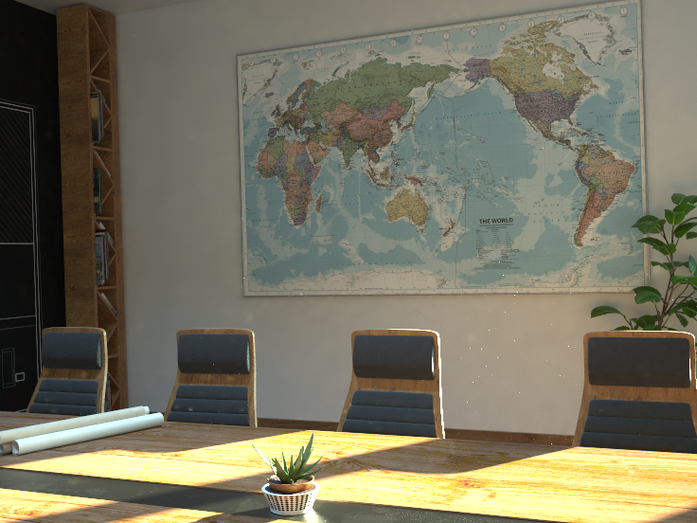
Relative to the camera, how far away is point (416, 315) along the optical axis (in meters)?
6.56

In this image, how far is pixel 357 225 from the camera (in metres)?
6.72

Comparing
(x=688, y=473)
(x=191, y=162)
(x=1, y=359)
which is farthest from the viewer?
(x=191, y=162)

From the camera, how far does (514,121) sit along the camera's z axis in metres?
6.24

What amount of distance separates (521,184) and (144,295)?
3492 mm

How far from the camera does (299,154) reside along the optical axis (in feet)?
22.7

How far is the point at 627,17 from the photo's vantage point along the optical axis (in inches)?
233

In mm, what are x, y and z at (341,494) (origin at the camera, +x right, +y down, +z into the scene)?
(-20, 627, 2261)

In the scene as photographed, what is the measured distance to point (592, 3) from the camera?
6.01 metres

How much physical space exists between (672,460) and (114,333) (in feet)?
19.2

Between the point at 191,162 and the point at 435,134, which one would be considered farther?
the point at 191,162

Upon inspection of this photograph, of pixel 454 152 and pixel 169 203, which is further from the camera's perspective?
pixel 169 203

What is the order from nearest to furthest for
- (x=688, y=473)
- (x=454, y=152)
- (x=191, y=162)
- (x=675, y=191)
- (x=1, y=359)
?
1. (x=688, y=473)
2. (x=675, y=191)
3. (x=454, y=152)
4. (x=1, y=359)
5. (x=191, y=162)

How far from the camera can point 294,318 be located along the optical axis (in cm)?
696

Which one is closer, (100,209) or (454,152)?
(454,152)

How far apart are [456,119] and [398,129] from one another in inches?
18.6

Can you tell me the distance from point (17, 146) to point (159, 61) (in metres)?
1.44

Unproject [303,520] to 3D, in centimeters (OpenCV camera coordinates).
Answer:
(-11, 63, 205)

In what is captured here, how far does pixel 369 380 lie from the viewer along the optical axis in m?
3.61

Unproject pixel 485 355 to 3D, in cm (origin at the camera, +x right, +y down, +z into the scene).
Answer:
(103, 71, 636)

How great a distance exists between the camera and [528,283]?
6.21m

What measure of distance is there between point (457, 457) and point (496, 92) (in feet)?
13.6

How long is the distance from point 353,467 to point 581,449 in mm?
750
